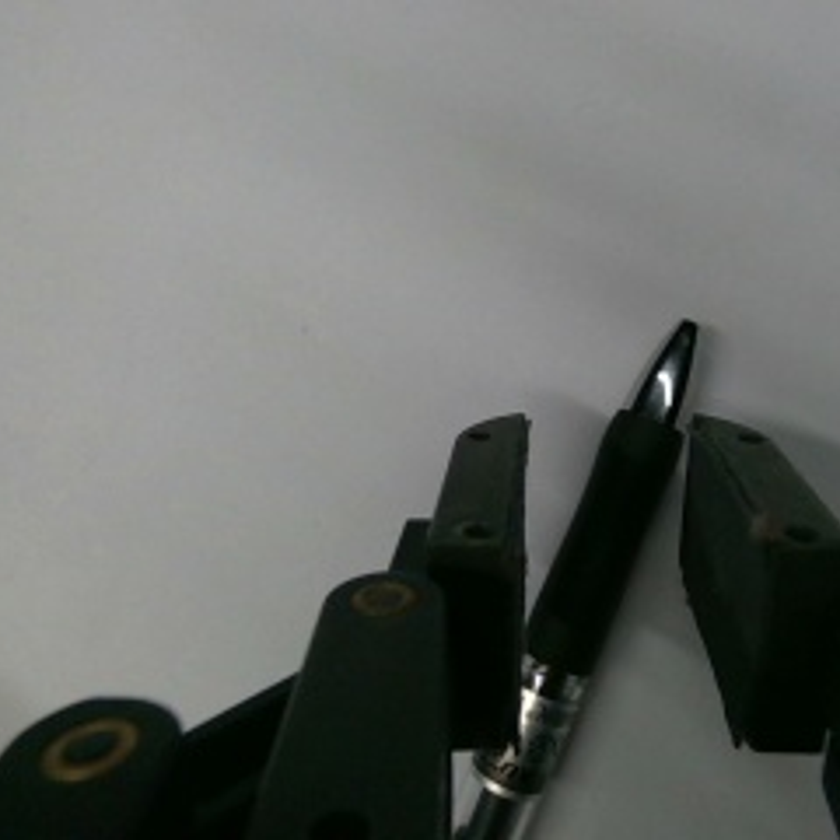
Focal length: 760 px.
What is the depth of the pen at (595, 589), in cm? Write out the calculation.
True span ≈ 1.1 cm
Opposite edges: (552, 572), (620, 599)
Span in pixels = √((620 - 552)² + (599 - 572)²) = 73 px
Depth = focal length × true span / span in pixels = 760 × 1.1 / 73 = 11.5 cm
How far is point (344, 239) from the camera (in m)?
0.133
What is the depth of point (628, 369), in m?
0.122
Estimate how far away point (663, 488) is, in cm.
11.4
